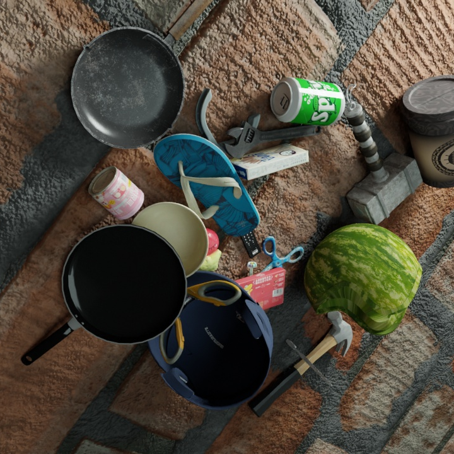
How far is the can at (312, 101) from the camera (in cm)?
117.1
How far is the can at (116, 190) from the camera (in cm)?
102.7
